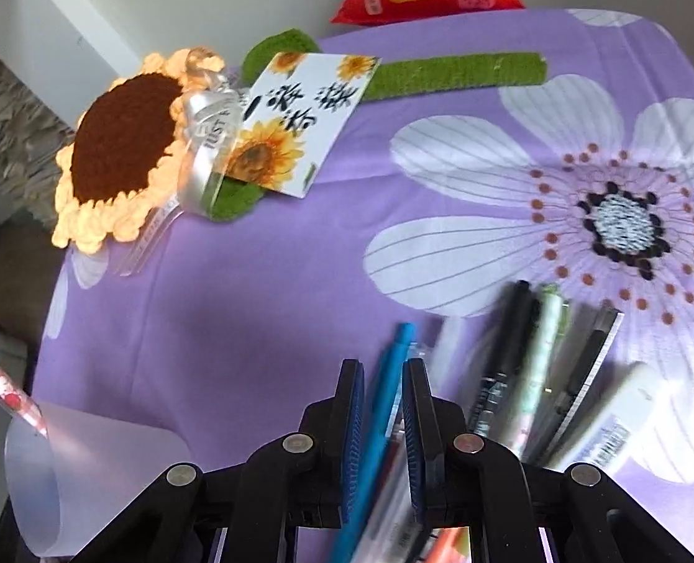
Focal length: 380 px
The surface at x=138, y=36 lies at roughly 48 cm from the camera.
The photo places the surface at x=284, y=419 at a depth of 18 cm.
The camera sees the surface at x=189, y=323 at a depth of 22 cm.
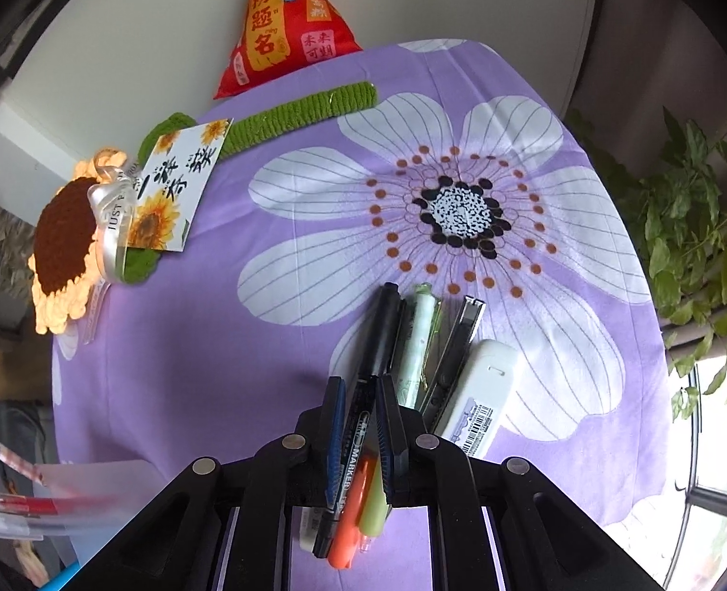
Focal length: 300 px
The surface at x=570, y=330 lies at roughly 12 cm from the camera.
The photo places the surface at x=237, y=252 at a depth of 17 cm.
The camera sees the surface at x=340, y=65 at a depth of 21 cm.
